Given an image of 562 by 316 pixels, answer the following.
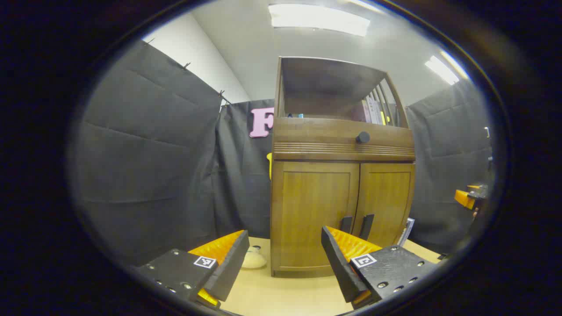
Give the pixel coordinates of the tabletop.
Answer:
[281,293]

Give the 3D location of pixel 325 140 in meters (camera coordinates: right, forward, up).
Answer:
(0.135, 0.406, 0.064)

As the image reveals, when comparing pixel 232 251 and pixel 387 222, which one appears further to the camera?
pixel 387 222

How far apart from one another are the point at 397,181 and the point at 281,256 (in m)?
0.509

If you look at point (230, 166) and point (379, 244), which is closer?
point (379, 244)

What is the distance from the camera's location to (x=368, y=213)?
371mm

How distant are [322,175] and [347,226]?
0.678 feet

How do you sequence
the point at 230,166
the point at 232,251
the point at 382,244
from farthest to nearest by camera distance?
the point at 230,166 → the point at 382,244 → the point at 232,251

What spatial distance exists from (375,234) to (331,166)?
360 millimetres

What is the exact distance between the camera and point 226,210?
43.60 inches

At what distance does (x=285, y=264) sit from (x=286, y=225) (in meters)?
0.201

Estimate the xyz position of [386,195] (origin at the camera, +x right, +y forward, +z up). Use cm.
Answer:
(36.4, 37.1, -14.3)

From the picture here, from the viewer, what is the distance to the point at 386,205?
0.367 m

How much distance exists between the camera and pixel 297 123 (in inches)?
16.34

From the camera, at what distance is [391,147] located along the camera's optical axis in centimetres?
39.5

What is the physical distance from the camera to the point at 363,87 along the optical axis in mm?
625

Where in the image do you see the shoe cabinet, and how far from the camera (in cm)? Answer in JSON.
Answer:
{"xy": [340, 175], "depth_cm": 39.5}

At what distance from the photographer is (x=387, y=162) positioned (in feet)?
1.263

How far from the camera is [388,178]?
1.239 feet
